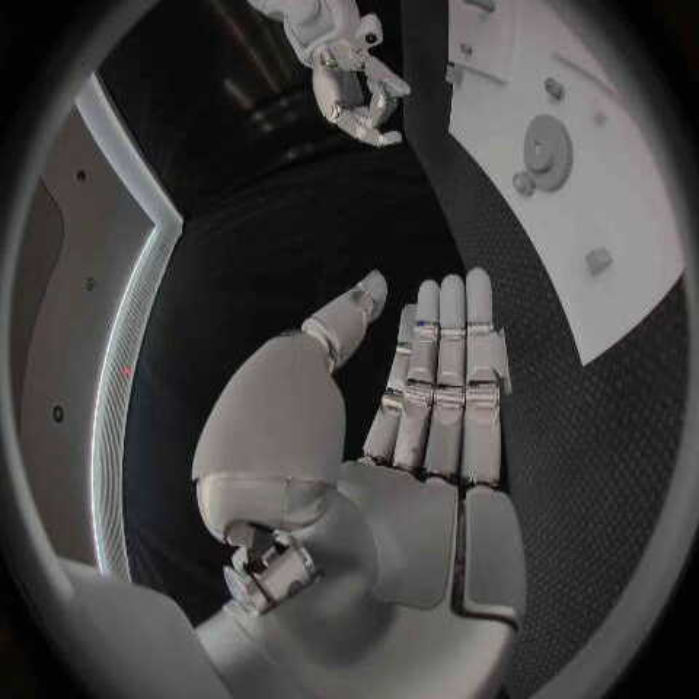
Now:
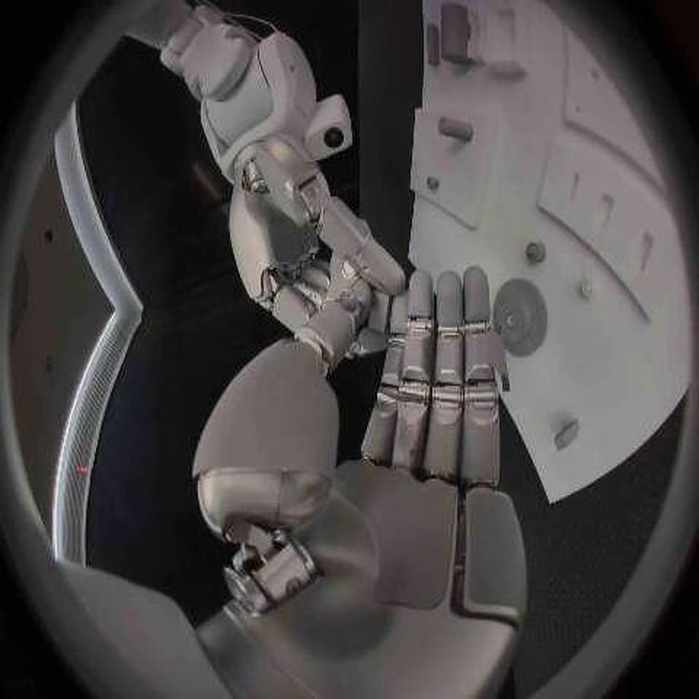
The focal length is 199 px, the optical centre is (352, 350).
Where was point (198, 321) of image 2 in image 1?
[238, 222]
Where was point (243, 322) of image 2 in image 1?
[282, 217]
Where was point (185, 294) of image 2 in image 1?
[224, 203]
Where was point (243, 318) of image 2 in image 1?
[282, 214]
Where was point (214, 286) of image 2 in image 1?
[253, 190]
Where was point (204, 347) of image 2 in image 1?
[244, 244]
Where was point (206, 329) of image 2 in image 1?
[245, 229]
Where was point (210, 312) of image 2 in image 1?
[249, 213]
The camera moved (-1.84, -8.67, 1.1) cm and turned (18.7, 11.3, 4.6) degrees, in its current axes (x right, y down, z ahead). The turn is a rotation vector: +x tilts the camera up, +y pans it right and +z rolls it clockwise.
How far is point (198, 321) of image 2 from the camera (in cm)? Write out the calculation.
Match in image 1: (238, 222)
Lens distortion: too large to triangulate
Depth ≈ 91.5 cm
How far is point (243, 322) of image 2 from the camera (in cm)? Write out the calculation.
Match in image 1: (282, 217)
Lens distortion: too large to triangulate
Depth ≈ 87.1 cm
